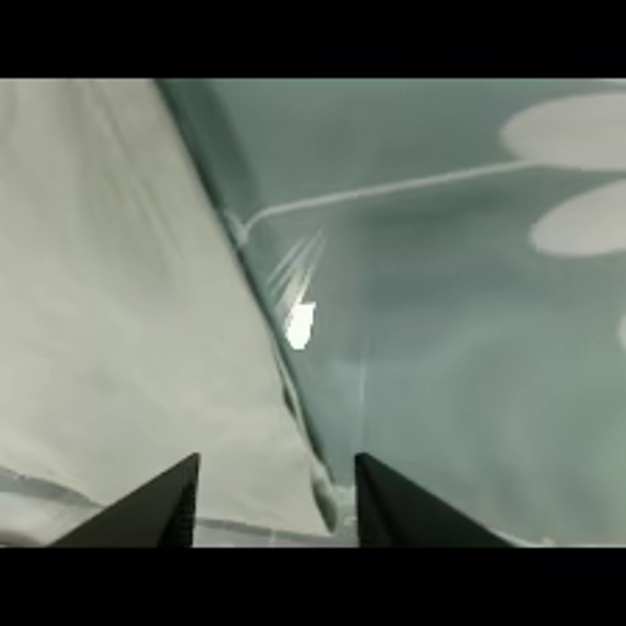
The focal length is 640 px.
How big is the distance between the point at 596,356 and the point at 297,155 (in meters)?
0.087

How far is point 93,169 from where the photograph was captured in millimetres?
185

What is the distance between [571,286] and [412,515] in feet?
0.210

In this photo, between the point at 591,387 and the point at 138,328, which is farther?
the point at 138,328

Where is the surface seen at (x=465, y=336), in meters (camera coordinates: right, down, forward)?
(0.051, -0.003, 0.169)

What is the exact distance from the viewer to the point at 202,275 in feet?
0.641

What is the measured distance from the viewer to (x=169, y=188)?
0.178 meters

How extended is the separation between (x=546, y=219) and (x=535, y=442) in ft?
0.239

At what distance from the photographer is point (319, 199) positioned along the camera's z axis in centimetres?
16.0

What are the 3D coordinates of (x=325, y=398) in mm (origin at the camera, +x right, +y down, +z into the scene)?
(18, 17, 210)

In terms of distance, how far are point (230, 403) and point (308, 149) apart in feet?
0.358

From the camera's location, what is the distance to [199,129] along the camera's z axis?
0.162m

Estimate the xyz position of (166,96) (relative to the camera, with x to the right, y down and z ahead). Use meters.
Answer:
(-0.026, -0.062, 0.159)

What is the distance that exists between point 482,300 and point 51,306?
0.156m

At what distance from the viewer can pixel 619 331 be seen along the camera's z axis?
14.9 cm

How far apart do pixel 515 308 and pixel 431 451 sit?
2.58 inches

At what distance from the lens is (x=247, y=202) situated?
0.170 meters

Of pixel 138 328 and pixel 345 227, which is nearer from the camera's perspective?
pixel 345 227

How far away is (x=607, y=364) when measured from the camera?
0.156 metres

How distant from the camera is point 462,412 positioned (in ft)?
0.616
